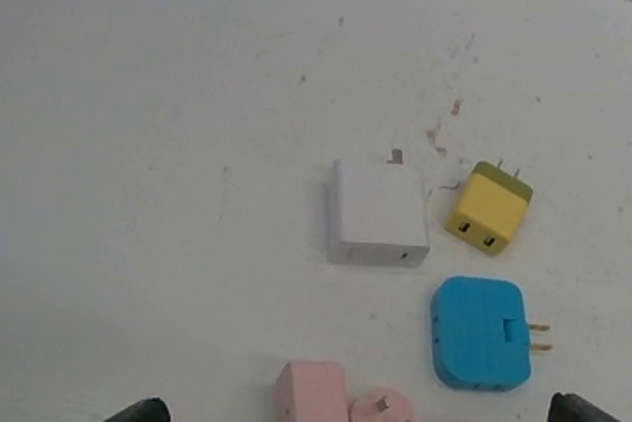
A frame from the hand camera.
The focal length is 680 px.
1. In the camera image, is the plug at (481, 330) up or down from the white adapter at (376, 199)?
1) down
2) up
1) down
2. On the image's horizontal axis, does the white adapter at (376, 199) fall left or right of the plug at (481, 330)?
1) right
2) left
2) left
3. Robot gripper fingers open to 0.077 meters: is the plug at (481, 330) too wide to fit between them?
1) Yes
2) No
2) No
